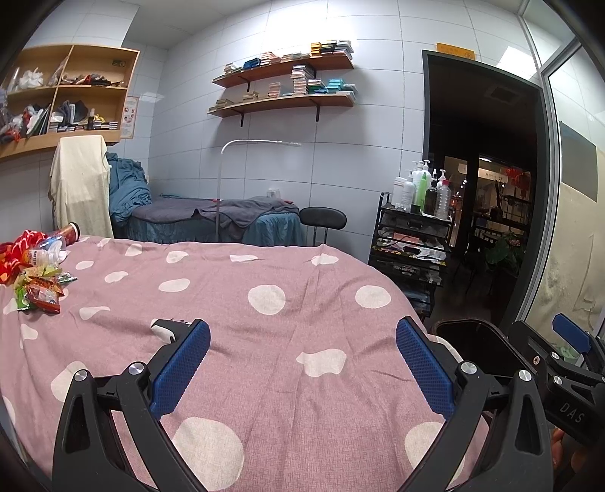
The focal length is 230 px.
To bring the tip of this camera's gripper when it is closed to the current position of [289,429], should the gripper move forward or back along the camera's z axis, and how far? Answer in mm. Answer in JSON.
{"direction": "forward", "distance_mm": 22}

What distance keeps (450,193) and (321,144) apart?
37.25 inches

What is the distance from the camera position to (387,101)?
1.213 metres

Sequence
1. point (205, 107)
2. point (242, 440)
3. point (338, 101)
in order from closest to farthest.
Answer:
point (242, 440), point (338, 101), point (205, 107)

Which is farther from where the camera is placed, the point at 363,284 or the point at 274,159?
the point at 274,159

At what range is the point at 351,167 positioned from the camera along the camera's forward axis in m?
1.445

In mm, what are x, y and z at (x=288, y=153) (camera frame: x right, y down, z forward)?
(-112, -739, 1605)

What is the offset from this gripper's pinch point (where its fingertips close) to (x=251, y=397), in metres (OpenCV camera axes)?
(-0.049, 0.102, 0.057)

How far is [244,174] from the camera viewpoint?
1.809 meters

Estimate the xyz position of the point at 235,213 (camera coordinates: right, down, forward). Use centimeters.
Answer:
(-33.3, -19.9, 109.4)

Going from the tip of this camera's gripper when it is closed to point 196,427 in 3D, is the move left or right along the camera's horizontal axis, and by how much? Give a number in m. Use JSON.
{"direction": "left", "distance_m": 0.091}

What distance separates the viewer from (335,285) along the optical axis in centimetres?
44.3

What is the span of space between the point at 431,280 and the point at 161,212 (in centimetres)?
159.9

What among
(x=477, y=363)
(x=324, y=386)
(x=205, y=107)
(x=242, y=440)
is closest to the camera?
(x=242, y=440)

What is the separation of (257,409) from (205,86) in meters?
2.624

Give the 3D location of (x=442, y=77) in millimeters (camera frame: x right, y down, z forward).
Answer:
(1783, -2257, 1918)

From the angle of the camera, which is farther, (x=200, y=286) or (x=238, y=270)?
(x=238, y=270)

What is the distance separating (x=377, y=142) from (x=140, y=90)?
3011mm

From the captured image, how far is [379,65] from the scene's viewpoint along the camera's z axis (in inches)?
44.99

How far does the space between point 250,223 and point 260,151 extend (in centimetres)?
89.6

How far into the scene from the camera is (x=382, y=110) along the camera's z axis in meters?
1.249

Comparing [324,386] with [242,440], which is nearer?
[242,440]

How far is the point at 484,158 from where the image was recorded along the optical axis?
10.046 ft

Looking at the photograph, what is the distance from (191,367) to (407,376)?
22.3cm

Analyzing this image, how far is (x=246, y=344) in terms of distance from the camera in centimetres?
26.5

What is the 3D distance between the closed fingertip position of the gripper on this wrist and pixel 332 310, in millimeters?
285

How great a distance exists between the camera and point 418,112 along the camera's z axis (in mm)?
1154
